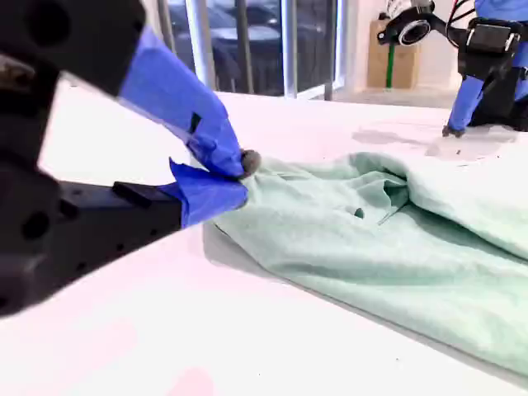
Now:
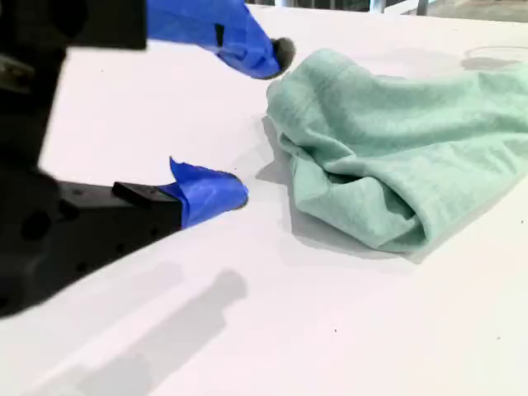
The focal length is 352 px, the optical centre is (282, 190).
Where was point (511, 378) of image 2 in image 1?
[409, 379]
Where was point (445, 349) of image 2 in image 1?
[357, 363]
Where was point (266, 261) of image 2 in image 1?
[195, 307]
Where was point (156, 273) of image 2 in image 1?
[77, 332]
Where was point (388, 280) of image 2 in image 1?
[307, 310]
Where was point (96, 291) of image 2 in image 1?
[10, 357]
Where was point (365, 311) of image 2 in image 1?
[288, 340]
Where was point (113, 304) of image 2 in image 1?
[29, 369]
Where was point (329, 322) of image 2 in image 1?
[256, 355]
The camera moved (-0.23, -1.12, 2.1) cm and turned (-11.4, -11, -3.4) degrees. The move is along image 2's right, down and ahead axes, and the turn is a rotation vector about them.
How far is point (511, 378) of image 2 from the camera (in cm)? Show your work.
In image 1: (409, 379)
Lens distortion: too large to triangulate
Estimated depth ≈ 11.1 cm
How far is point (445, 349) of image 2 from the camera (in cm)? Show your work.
In image 1: (357, 363)
Lens distortion: too large to triangulate
Estimated depth ≈ 11.9 cm
